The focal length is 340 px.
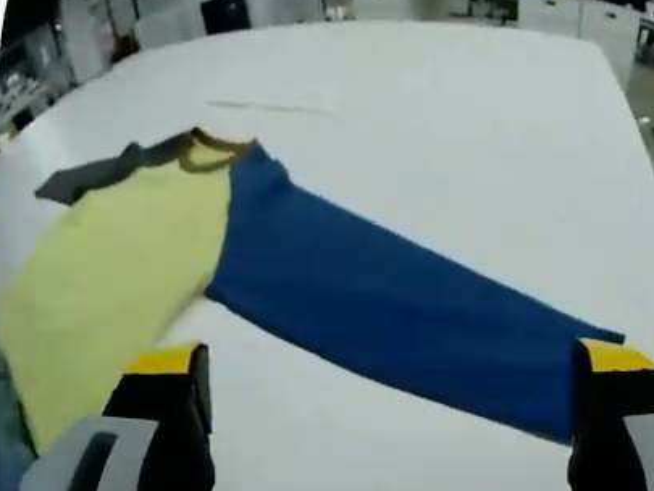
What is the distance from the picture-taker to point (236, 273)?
288mm

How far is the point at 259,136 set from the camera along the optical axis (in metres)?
0.46

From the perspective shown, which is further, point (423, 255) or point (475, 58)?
point (475, 58)

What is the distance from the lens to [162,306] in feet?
0.89

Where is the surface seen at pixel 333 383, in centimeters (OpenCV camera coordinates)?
(0.1, 9.0, 21.1)

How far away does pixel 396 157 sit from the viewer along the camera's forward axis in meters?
0.36

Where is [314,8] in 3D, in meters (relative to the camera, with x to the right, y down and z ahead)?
(-0.229, -2.327, 2.839)

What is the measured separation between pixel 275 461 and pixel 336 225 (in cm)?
20.0

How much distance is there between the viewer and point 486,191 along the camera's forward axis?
0.30 m

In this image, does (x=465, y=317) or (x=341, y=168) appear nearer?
(x=465, y=317)

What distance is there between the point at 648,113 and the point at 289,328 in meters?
2.71

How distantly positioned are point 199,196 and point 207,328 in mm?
179

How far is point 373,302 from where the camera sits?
243 millimetres

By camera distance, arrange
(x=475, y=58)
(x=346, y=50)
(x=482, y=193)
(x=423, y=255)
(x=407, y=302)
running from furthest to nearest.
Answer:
(x=346, y=50), (x=475, y=58), (x=482, y=193), (x=423, y=255), (x=407, y=302)

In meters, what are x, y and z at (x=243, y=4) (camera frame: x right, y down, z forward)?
(-0.821, -1.991, 2.339)

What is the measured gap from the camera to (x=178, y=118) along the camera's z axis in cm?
60.1

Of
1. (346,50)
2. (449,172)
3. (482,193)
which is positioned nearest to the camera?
(482,193)

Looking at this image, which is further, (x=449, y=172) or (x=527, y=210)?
(x=449, y=172)

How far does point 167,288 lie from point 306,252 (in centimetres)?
13.3

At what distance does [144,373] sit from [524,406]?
193 millimetres

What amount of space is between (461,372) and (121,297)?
30.2 cm

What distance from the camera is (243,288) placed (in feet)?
0.91

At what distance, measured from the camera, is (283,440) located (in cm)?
19.1
